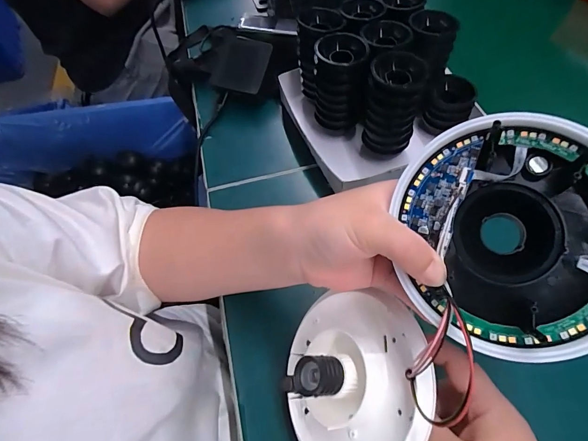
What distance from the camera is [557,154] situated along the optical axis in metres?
0.183

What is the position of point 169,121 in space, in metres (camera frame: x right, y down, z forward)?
(-0.264, -0.221, 0.778)

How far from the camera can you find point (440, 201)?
8.09 inches

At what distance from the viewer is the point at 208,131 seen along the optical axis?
0.468m

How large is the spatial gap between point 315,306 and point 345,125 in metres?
0.231

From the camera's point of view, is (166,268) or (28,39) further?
(28,39)

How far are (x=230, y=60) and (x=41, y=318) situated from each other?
1.295 feet

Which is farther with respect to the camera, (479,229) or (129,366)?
(129,366)

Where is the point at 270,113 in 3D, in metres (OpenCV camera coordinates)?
(-0.030, -0.156, 0.496)

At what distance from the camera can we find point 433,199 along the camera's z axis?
0.686 feet

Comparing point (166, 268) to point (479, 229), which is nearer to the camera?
point (479, 229)

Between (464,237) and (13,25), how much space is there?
2028mm

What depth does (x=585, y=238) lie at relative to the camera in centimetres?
18.4

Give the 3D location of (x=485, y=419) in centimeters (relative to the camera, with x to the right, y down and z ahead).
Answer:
(11.3, 11.5, 19.9)

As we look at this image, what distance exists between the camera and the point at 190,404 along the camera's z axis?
0.282 metres

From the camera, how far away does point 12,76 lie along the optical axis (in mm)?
1628

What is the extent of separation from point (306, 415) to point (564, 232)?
0.225 m

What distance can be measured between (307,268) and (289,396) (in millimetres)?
118

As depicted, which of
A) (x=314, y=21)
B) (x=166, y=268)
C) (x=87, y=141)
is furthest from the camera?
(x=87, y=141)

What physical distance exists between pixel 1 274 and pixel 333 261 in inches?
7.60

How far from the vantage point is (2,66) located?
5.295 feet

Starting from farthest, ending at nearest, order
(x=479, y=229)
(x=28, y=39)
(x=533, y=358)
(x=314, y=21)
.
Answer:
(x=28, y=39) → (x=314, y=21) → (x=479, y=229) → (x=533, y=358)

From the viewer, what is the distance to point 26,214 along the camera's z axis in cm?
26.1
